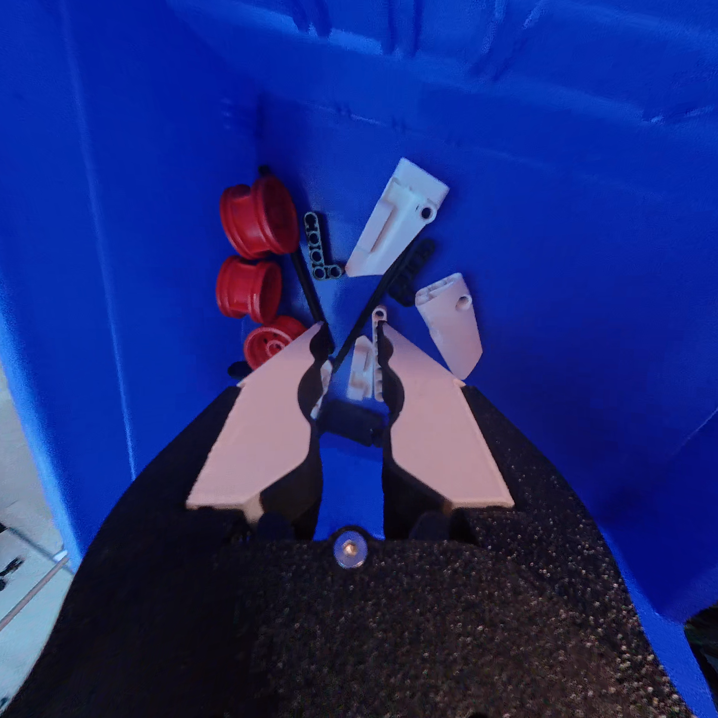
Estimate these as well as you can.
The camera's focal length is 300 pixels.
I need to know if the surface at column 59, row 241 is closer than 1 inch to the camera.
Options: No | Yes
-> No
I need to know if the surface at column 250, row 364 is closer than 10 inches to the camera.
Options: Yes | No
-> Yes
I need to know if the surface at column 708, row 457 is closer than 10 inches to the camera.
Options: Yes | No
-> Yes
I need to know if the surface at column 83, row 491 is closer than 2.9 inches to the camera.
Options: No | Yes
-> No
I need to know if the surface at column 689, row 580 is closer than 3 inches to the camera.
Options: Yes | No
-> No
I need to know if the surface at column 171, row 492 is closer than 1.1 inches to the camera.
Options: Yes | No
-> No
